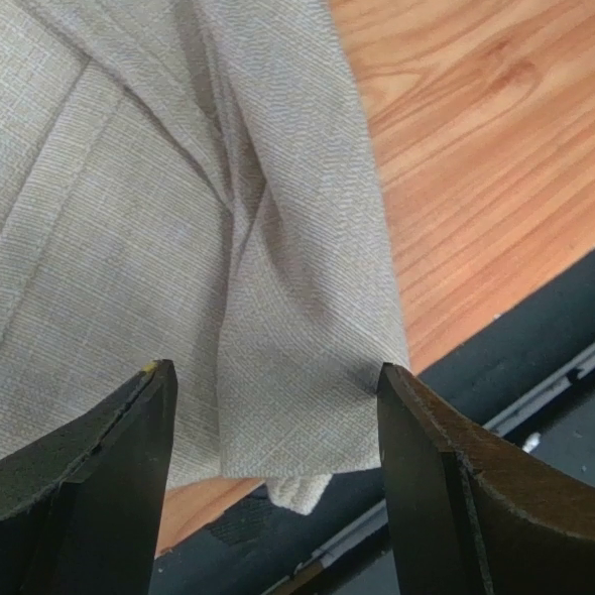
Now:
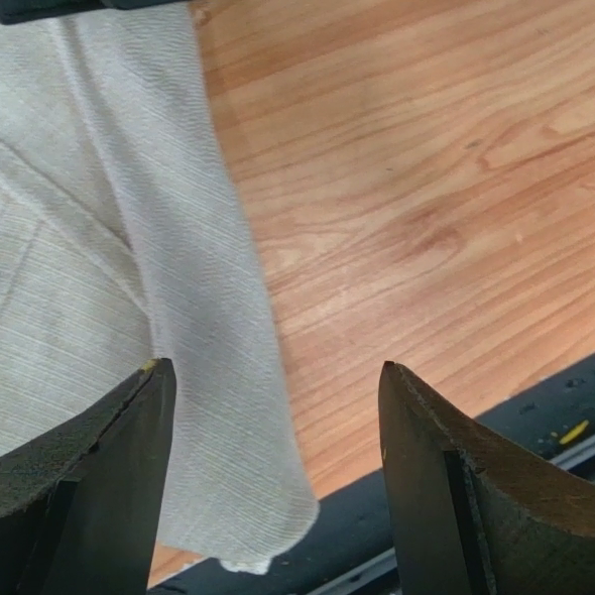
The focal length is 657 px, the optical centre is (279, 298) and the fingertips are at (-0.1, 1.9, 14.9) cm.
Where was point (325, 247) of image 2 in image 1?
[398, 91]
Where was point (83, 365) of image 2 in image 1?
[157, 264]
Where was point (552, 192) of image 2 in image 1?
out of view
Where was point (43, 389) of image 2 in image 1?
[112, 288]
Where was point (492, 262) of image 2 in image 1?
[570, 96]
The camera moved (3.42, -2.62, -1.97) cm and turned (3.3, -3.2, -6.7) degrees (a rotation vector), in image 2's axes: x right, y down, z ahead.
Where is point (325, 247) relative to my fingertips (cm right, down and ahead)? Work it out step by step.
In image 1: (398, 91)
Lens distortion: small
Corrected for the turn = (398, 91) rotated by (-3.3, 3.2, 6.7) degrees = (455, 147)
Shift in x = 455 - 325 = 130 px
Pixels from centre = 455 - 279 = 176 px
Depth = (focal length * move right - pixels from centre * move ahead) / shift = (657 * 3.42 - 176 * (-1.97)) / 130 = (2246.94 - (-346.72)) / 130 = 2593.66 / 130 = 20.0 cm
Right of the camera = (x - centre x) * depth / focal length = (325 - 279) * 20.0 / 657 = 1.4 cm
Down from the camera = (y - centre y) * depth / focal length = (247 - 298) * 20.0 / 657 = -1.6 cm
Offset = (right, down, depth) - fingertips = (1.4, -1.6, 20.0) - (-0.1, 1.9, 14.9) = (1.5, -3.5, 5.1) cm
Between the fingers? no
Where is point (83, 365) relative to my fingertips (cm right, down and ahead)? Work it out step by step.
In image 1: (157, 264)
Lens distortion: small
Corrected for the turn = (157, 264) rotated by (-3.3, 3.2, 6.7) degrees = (197, 290)
Shift in x = 197 - 83 = 114 px
Pixels from centre = 197 - 279 = -82 px
Depth = (focal length * move right - pixels from centre * move ahead) / shift = (657 * 3.42 - (-82) * (-1.97)) / 114 = (2246.94 - 161.54) / 114 = 2085.4 / 114 = 18.3 cm
Right of the camera = (x - centre x) * depth / focal length = (83 - 279) * 18.3 / 657 = -5.5 cm
Down from the camera = (y - centre y) * depth / focal length = (365 - 298) * 18.3 / 657 = 1.9 cm
Offset = (right, down, depth) - fingertips = (-5.5, 1.9, 18.3) - (-0.1, 1.9, 14.9) = (-5.4, 0.0, 3.4) cm
Between the fingers? no
